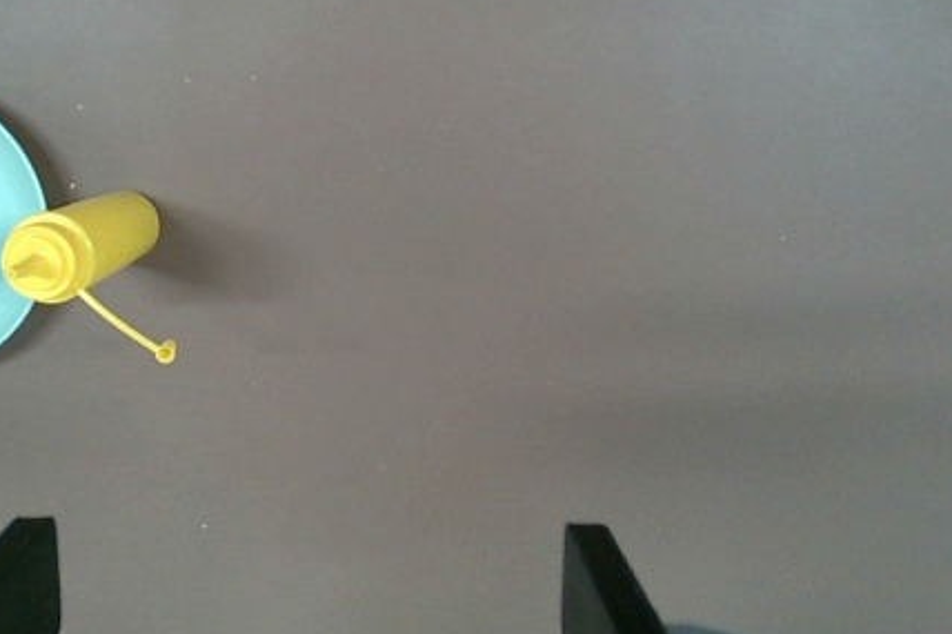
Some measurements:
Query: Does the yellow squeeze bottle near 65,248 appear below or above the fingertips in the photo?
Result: above
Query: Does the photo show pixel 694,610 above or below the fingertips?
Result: below
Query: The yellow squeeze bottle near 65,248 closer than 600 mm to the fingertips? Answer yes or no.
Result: yes
